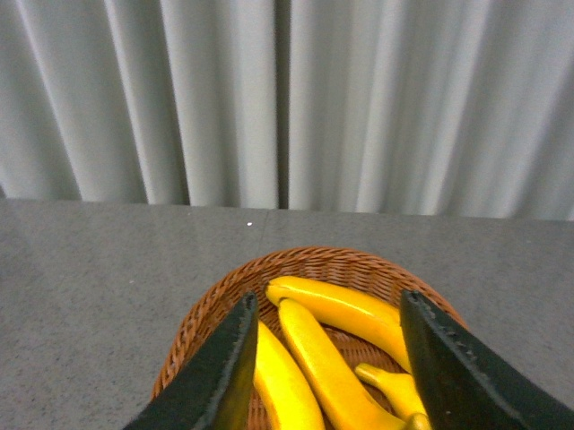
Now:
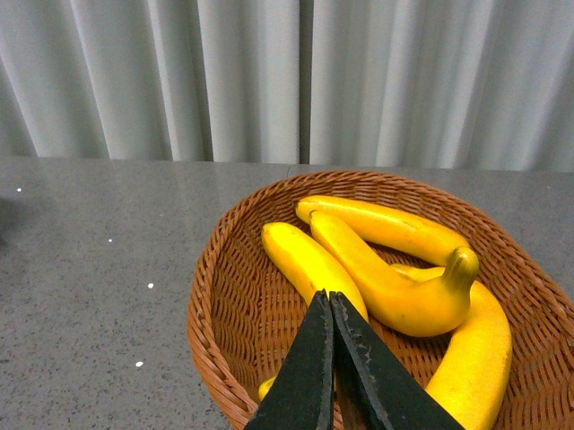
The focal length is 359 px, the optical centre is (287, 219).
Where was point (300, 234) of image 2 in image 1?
[268, 338]
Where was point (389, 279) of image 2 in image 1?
[352, 397]
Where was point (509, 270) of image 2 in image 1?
hidden
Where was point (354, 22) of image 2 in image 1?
[334, 72]
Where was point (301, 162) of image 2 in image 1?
[281, 206]
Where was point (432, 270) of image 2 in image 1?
[401, 377]
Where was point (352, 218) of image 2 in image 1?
[323, 305]
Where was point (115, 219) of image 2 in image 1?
[82, 287]
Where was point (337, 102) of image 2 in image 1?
[317, 149]
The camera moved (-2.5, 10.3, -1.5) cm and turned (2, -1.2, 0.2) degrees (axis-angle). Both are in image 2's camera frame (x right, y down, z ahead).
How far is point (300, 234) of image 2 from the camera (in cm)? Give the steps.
Same point in image 1: (268, 338)
Lens distortion: small
Corrected for the turn = (268, 338) rotated by (-2, 1.2, -0.2) degrees = (276, 352)
Disparity in y = 352 − 234 = 118 px
Pixels from centre = 352 − 219 = 133 px
Depth = (focal length × move down − pixels from centre × move ahead) / disparity = (359 × 10.3 − 133 × (-1.5)) / 118 = (3697.7 − (-199.5)) / 118 = 3897.2 / 118 = 33.0 cm
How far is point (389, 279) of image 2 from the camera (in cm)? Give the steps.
Same point in image 1: (352, 397)
Lens distortion: small
Corrected for the turn = (352, 397) rotated by (-2, 1.2, -0.2) degrees = (362, 413)
Disparity in y = 413 − 279 = 134 px
Pixels from centre = 413 − 219 = 194 px
Depth = (focal length × move down − pixels from centre × move ahead) / disparity = (359 × 10.3 − 194 × (-1.5)) / 134 = (3697.7 − (-291)) / 134 = 3988.7 / 134 = 29.8 cm
